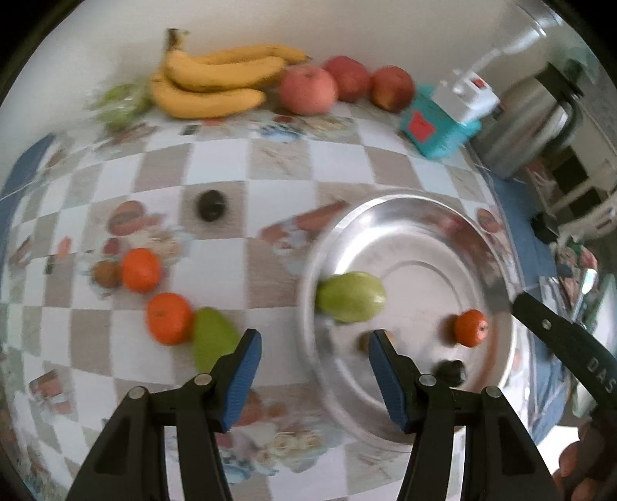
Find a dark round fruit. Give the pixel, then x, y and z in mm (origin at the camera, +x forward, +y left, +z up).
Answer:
(449, 372), at (179, -128, -94)

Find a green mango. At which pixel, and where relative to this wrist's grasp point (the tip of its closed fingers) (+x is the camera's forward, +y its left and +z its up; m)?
(351, 296), offset (0.032, -0.027, 0.017)

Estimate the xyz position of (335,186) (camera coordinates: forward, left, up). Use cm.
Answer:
(22.9, -2.3, 8.6)

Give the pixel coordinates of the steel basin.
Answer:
(498, 254)

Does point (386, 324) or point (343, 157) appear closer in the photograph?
point (386, 324)

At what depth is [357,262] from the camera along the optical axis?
20.7cm

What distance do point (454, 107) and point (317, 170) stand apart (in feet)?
0.582

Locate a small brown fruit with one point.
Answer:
[364, 341]

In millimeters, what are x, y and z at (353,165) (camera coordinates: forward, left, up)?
(241, -45, 116)

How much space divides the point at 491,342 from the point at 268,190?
28.6cm

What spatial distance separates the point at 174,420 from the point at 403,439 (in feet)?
0.541

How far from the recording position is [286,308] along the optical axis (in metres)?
0.187

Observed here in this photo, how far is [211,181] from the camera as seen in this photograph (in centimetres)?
20.7

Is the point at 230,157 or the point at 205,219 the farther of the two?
the point at 230,157

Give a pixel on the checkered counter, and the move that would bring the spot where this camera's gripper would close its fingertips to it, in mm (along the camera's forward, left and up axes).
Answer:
(278, 181), offset (89, 33, 123)

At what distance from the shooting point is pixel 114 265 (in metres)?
0.157

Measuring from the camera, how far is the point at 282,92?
0.227 meters

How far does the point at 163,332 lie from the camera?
137mm

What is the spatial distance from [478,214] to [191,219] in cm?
35.0

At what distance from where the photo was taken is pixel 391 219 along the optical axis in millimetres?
215

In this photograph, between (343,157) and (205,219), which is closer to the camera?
(205,219)

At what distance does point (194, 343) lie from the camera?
141mm
